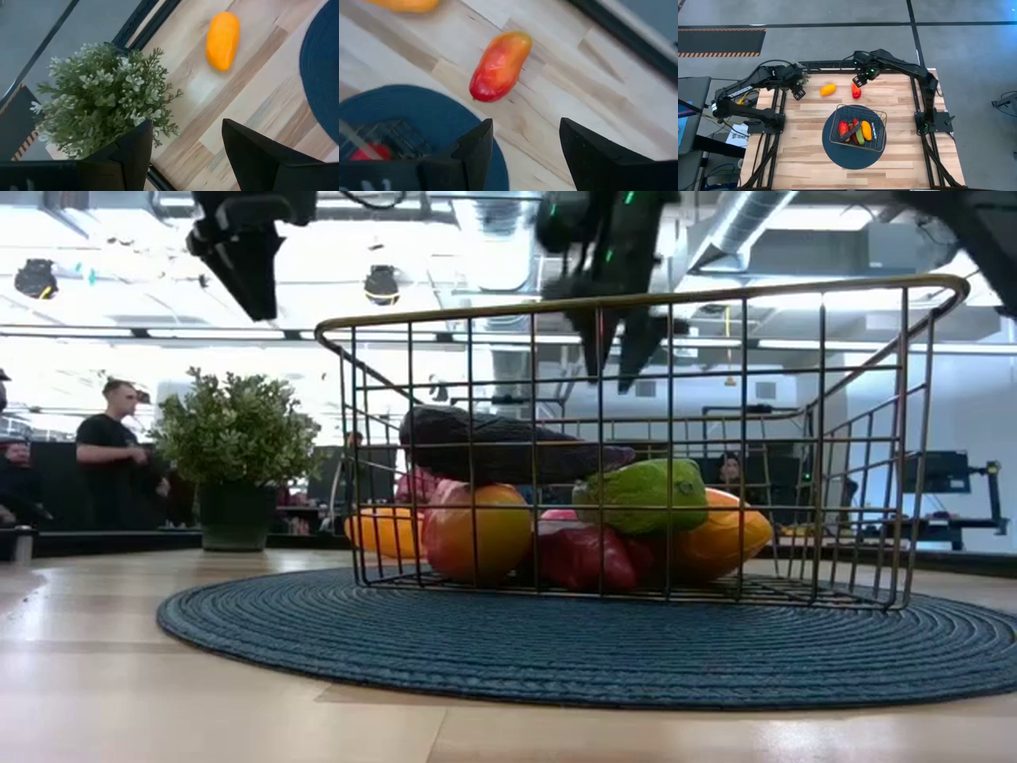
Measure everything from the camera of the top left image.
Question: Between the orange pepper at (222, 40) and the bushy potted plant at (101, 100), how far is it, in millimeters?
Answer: Around 232 millimeters.

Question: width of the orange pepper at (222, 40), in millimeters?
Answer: Around 58 millimeters.

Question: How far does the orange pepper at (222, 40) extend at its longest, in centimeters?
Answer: Around 10.7 centimeters.

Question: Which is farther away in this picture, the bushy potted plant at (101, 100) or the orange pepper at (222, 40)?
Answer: The orange pepper.

